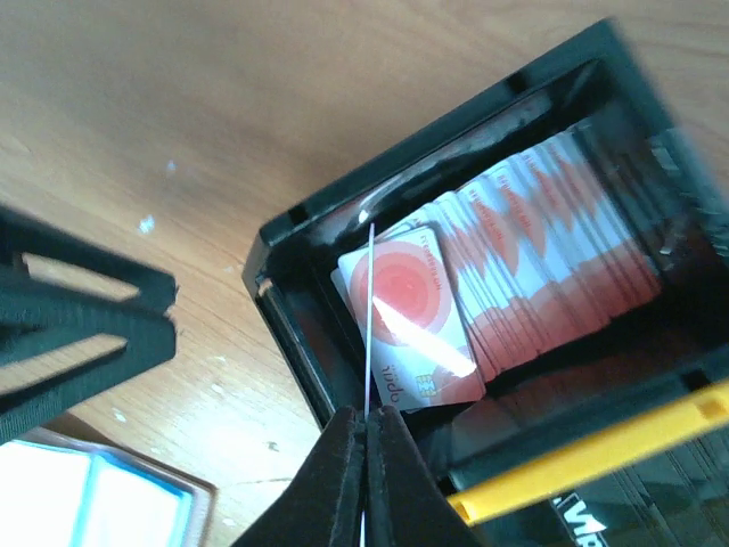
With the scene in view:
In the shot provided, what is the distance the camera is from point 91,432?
0.933 feet

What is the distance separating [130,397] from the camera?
277 millimetres

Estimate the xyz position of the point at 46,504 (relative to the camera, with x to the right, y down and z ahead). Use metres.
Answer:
(-0.210, 0.154, 0.292)

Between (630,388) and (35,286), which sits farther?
(630,388)

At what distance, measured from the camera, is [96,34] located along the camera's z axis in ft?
0.912

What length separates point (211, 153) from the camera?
0.858ft

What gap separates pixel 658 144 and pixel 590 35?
0.042m

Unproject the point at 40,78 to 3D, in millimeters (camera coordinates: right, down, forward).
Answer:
(-212, -126, 288)

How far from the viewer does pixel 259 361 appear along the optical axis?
0.843 feet

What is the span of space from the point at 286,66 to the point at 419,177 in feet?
0.399

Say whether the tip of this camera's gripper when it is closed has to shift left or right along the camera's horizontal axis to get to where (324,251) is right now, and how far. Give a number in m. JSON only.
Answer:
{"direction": "left", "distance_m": 0.021}

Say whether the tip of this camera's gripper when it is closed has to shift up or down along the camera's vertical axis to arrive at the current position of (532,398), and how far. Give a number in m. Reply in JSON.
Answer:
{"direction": "down", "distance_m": 0.020}

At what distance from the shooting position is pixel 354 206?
0.174m

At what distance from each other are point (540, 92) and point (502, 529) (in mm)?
201

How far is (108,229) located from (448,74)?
0.733ft

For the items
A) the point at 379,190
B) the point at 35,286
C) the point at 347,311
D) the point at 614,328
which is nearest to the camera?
the point at 35,286

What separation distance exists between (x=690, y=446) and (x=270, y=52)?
289 mm

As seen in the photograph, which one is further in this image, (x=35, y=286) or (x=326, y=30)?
(x=326, y=30)

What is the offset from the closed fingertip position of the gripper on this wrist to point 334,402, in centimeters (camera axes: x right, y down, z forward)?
(-1.5, 2.7, 10.5)

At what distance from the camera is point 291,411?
0.830ft

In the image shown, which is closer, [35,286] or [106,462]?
[35,286]

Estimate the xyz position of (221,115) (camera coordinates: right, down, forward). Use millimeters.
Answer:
(-83, -91, 260)

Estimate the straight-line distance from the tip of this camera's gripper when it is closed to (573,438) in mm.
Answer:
89

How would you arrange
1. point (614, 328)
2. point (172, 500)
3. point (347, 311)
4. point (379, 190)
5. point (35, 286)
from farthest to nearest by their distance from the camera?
point (172, 500)
point (347, 311)
point (614, 328)
point (379, 190)
point (35, 286)

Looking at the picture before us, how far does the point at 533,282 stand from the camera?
0.206 m

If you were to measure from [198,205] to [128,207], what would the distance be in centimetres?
5.0

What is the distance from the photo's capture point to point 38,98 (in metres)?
0.289
